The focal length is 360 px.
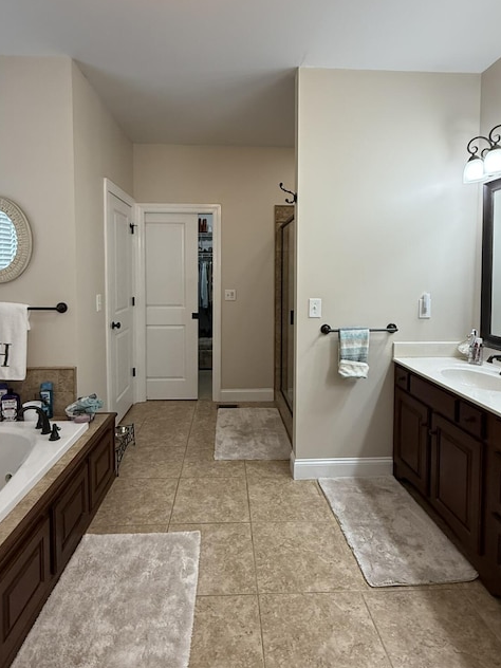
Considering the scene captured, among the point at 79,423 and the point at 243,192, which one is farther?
the point at 243,192

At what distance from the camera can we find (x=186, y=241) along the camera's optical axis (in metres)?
3.72

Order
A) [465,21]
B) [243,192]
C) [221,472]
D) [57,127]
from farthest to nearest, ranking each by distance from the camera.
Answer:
[243,192] → [221,472] → [57,127] → [465,21]

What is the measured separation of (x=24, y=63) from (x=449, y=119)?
8.96 ft

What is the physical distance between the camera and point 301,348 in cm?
245

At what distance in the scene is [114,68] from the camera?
213 cm

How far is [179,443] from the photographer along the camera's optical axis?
3058mm

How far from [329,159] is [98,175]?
169 cm

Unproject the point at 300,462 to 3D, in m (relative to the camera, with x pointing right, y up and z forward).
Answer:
(0.34, -0.85, 2.57)

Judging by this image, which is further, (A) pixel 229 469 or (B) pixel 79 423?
(A) pixel 229 469

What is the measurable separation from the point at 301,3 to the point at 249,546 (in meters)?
2.72

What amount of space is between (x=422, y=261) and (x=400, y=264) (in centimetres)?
15

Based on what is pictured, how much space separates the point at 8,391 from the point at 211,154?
9.22ft

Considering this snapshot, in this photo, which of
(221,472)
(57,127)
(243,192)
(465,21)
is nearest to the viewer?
(465,21)

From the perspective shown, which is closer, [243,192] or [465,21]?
[465,21]

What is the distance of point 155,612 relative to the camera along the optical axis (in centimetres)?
160

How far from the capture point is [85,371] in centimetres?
245

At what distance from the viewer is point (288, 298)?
338 cm

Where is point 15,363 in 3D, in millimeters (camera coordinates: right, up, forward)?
(-1441, -164, 2207)

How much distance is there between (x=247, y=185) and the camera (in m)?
3.65

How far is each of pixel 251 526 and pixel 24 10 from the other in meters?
2.94

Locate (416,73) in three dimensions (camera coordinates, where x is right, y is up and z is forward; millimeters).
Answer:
(1092, 1715, 2209)

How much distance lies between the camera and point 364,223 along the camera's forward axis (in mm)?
2352
